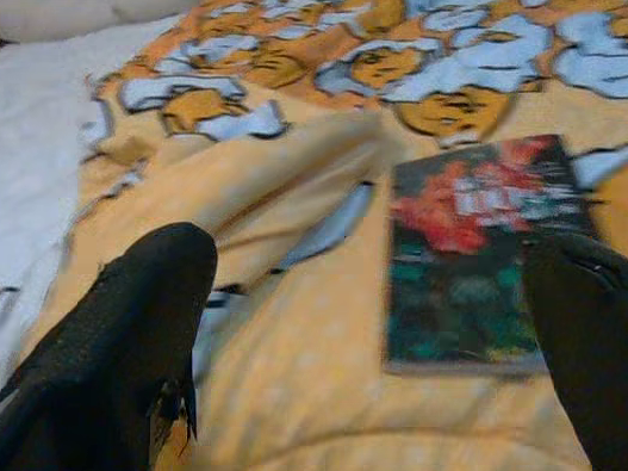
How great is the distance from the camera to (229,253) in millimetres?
360

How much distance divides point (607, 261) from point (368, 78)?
2.000 ft

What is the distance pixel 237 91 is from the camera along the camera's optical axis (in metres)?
0.60

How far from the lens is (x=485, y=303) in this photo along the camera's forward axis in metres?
0.30

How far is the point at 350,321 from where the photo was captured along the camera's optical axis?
1.080 ft

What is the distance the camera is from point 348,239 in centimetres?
39.1

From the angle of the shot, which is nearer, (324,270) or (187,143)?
(324,270)

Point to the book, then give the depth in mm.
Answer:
(479, 246), 335 mm

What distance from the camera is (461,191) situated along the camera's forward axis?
1.248 ft

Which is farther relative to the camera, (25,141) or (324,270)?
(25,141)

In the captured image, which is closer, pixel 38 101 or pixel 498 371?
pixel 498 371

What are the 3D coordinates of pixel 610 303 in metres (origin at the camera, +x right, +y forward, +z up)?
(0.045, 0.072, -0.010)

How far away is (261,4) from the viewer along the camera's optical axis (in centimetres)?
112.6

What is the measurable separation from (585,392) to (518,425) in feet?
0.71

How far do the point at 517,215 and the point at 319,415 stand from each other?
0.19 metres

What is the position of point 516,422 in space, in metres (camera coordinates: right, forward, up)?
(0.111, 0.268, -0.103)

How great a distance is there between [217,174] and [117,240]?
0.09 meters

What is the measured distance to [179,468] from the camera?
0.980ft
